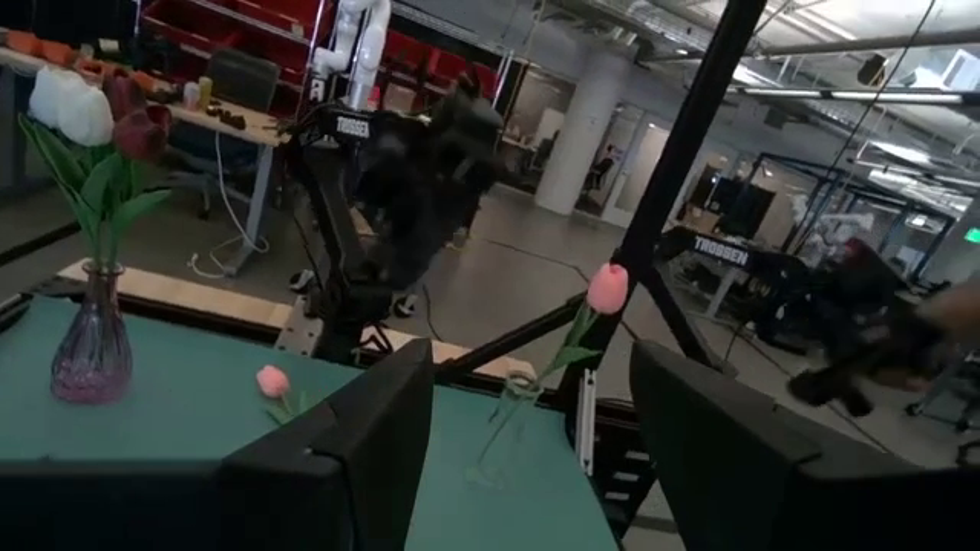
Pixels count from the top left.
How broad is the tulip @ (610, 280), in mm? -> Looks like 35 millimeters.
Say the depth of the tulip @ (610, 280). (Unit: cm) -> Roughly 45.2 centimeters.
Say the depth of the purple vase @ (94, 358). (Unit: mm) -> It's roughly 506 millimeters from the lens.
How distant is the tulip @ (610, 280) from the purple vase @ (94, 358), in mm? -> I get 527 millimeters.
